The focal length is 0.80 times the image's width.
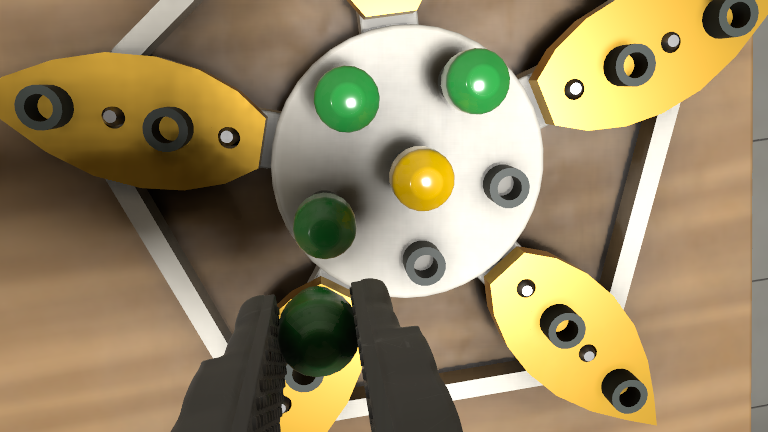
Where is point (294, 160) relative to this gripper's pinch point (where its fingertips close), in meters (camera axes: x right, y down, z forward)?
(-0.018, -0.059, 0.066)

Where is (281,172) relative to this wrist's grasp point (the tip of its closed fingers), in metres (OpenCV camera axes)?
(-0.023, -0.054, 0.066)

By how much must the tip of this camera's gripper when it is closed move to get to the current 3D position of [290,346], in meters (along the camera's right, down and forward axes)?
(-0.006, 0.003, -0.023)

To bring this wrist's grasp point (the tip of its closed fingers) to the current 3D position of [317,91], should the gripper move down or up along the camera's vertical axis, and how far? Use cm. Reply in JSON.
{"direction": "up", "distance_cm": 8.1}

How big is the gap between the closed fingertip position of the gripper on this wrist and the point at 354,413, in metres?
0.129

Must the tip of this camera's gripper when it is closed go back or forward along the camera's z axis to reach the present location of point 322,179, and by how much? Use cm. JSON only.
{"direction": "forward", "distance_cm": 6.9}

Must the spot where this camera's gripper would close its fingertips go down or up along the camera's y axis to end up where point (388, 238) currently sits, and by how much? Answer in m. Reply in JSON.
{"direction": "up", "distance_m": 0.025}

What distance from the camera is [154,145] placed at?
0.251 metres

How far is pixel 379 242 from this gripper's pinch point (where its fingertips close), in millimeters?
83

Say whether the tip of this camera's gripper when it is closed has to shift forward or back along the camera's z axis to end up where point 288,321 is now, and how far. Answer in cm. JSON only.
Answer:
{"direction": "back", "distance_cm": 2.1}

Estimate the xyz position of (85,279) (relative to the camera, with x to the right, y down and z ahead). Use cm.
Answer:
(-14.8, 3.1, 30.4)

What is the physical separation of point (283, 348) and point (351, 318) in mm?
22

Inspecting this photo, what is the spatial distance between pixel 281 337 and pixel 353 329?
0.071ft

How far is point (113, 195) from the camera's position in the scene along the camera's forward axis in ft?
0.974

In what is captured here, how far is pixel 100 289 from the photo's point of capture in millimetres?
306

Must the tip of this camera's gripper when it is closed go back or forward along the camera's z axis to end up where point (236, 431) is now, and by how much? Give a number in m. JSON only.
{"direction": "back", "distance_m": 0.083}

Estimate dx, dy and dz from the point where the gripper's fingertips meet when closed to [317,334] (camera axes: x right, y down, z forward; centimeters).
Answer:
(0.2, -0.1, -2.6)

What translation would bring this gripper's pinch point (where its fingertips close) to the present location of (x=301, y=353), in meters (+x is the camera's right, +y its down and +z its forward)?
(-0.002, 0.005, -0.025)

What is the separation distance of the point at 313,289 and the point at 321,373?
26mm

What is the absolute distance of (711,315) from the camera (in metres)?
0.343
